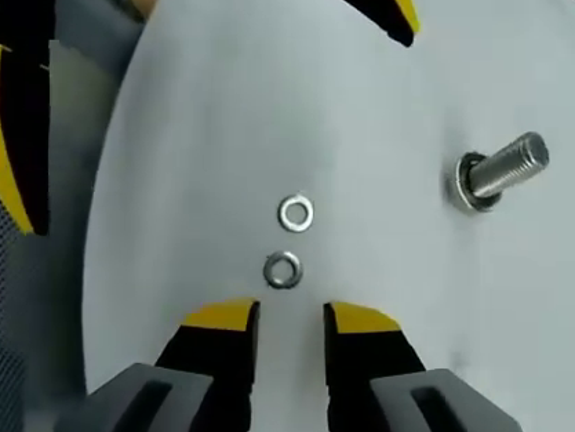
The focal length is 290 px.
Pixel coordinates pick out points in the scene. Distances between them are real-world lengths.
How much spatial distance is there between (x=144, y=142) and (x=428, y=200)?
0.171m

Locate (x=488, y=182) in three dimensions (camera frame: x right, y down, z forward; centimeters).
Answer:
(10.3, -1.3, 12.3)

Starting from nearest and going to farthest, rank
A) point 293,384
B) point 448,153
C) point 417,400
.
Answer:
point 417,400 < point 293,384 < point 448,153

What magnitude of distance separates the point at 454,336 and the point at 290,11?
24.3cm

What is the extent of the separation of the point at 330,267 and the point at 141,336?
0.362 ft

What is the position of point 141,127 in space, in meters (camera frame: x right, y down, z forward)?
(-0.091, -0.053, 0.159)

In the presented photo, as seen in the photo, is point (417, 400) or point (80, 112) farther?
point (80, 112)

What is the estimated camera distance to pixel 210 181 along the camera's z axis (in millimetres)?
154

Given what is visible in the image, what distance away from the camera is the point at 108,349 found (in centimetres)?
13.6

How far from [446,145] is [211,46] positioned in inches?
6.64

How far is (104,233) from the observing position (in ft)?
0.486

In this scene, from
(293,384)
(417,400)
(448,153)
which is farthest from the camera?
(448,153)

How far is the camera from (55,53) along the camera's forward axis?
0.132m

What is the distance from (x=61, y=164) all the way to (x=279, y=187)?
0.146m

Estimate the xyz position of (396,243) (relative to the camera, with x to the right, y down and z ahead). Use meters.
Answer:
(0.058, 0.016, 0.150)

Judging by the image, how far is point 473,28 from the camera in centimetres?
18.1

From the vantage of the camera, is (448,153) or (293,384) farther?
(448,153)

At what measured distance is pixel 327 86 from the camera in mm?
165

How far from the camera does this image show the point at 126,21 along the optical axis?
164 mm

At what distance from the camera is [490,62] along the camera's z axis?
0.175 m

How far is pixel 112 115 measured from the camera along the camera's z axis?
162 mm

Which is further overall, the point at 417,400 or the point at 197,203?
the point at 197,203

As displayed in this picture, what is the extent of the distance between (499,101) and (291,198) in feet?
0.583
